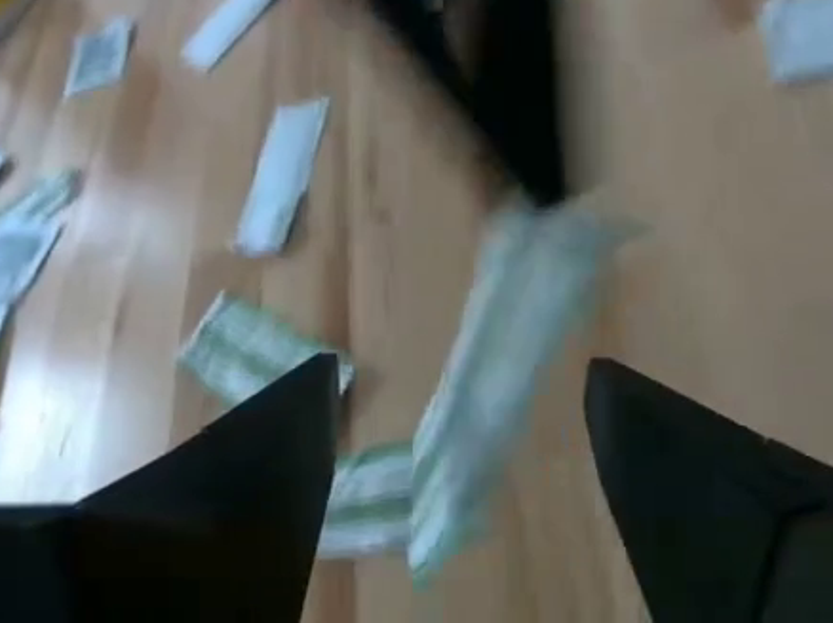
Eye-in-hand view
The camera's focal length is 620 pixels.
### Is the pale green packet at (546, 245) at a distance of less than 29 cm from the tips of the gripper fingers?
Yes

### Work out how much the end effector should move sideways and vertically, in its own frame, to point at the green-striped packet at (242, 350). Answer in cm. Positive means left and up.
+8.5, -5.9

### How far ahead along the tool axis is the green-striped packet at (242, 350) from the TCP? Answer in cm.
14.0

